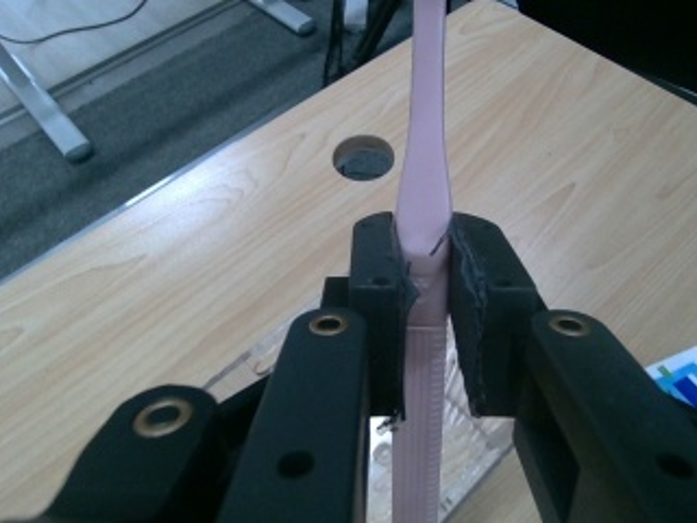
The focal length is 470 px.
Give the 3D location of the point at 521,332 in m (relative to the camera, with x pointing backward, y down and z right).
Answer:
(-0.079, 0.012, 0.030)

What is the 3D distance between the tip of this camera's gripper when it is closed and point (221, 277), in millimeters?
243

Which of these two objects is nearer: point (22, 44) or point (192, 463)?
point (192, 463)

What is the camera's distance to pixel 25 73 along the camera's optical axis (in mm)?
1341

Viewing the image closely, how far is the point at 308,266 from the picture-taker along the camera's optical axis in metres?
0.328

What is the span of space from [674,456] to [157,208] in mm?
366

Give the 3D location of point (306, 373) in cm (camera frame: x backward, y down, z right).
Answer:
(-6.7, 1.6, -0.6)

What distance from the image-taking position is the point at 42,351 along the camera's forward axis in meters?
0.312

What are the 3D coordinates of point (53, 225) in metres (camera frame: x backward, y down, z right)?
(-1.146, -0.083, -0.673)

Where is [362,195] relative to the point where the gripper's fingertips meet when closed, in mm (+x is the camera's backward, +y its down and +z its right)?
(-247, -52, -9)

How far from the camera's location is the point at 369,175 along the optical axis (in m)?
0.376

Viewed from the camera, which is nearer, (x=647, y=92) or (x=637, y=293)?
(x=637, y=293)

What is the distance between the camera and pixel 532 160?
0.361 m

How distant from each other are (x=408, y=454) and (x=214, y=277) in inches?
9.63

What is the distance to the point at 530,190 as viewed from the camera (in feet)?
1.134

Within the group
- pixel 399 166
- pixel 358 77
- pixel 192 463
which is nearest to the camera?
pixel 192 463

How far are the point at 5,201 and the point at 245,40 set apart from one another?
77.5cm

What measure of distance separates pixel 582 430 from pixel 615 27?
800mm

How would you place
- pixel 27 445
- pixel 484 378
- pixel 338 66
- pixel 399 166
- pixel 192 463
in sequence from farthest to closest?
pixel 338 66
pixel 399 166
pixel 27 445
pixel 484 378
pixel 192 463

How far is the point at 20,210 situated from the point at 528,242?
123.6 cm

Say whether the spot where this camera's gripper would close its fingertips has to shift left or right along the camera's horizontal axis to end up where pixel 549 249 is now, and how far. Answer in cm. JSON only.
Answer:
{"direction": "right", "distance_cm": 12.1}

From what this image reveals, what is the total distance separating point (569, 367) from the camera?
2.55 inches

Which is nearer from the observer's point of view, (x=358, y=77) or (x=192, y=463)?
(x=192, y=463)

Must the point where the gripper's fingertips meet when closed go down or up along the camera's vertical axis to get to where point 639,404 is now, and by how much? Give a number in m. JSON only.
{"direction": "down", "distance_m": 0.016}

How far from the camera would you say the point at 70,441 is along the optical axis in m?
0.281

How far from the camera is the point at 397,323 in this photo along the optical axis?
82mm

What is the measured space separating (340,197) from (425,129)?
0.261 meters
